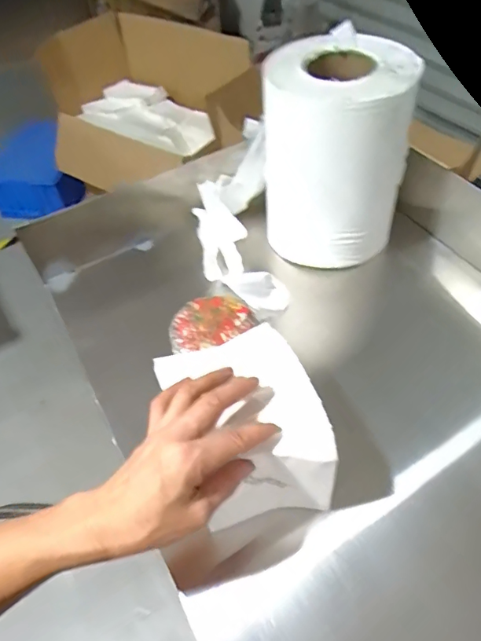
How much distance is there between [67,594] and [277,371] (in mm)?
1063

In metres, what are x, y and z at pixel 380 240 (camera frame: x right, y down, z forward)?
(0.190, -0.109, 0.659)

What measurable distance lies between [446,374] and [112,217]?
2.778 feet

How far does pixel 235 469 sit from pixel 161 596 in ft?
3.35

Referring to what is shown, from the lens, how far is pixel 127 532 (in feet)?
1.03

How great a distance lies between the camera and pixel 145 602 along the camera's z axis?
1186 mm

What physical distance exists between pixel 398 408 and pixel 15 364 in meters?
1.35

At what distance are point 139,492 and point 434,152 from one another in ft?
3.47

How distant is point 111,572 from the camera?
3.882 feet

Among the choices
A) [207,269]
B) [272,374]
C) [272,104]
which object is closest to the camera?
[272,374]

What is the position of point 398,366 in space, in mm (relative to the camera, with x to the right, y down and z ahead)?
(375, 109, 1144)

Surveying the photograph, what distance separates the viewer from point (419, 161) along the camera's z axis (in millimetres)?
659

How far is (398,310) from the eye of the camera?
1.09 m

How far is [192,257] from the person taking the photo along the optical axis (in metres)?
0.80

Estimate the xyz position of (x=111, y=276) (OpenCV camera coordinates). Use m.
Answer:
(-0.193, -0.065, 0.722)

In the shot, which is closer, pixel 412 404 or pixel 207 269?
pixel 207 269

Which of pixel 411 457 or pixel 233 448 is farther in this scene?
pixel 411 457

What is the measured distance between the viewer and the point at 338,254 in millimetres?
622

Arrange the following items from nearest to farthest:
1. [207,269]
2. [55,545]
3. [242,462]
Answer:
[55,545] < [242,462] < [207,269]

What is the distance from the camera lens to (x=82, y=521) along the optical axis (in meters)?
0.32

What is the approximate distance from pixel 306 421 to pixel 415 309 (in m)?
0.79

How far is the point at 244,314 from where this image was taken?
0.50 metres

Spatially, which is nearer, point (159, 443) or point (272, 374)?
point (159, 443)
